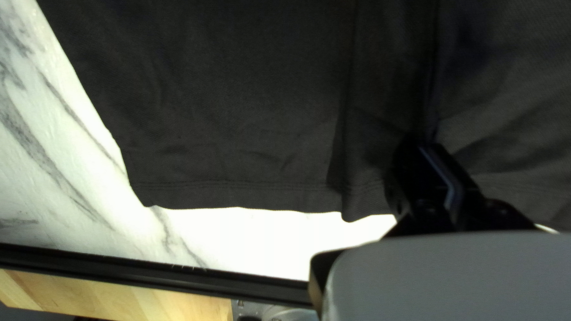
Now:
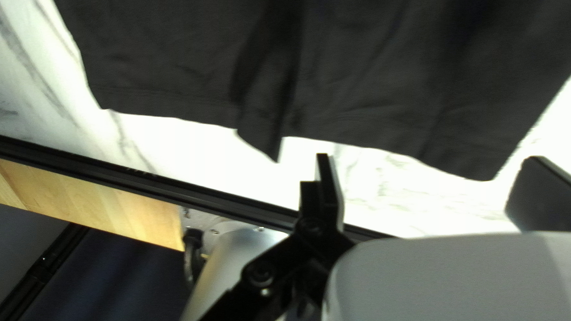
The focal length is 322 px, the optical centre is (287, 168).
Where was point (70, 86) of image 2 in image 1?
[105, 187]
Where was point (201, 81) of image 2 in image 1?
[277, 166]
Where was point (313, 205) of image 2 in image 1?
on the gripper
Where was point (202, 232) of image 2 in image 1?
[258, 319]
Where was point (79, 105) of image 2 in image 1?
[116, 206]
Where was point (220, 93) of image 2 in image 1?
[300, 176]
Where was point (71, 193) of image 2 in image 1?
[99, 295]
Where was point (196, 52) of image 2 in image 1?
[273, 135]
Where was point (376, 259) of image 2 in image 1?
on the gripper
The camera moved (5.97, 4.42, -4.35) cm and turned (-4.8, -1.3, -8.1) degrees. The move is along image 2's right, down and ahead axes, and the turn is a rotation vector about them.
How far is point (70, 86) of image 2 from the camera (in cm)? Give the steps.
Same point in image 1: (105, 187)
Lens distortion: small
Without the rotation = (105, 187) rotated by (4.8, 1.3, 8.1) degrees = (115, 135)
Shift in y = 135 − 86 = 49 px
Pixels from centre = 135 − 168 = -33 px
Depth = (focal length × move down − pixels from centre × move ahead) ÷ shift = (322 × 4.42 − (-33) × (-4.35)) ÷ 49 = (1423.24 − 143.55) ÷ 49 = 1279.69 ÷ 49 = 26.1 cm
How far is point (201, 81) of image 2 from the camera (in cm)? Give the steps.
Same point in image 1: (277, 166)
Lens distortion: small
Without the rotation = (277, 166) rotated by (4.8, 1.3, 8.1) degrees = (287, 138)
Shift in x = 287 − 201 = 86 px
Pixels from centre = 287 − 287 = 0 px
Depth = (focal length × move right − pixels from centre × move ahead) ÷ shift = (322 × 5.97 − 0 × (-4.35)) ÷ 86 = (1922.34 − 0) ÷ 86 = 1922.34 ÷ 86 = 22.4 cm
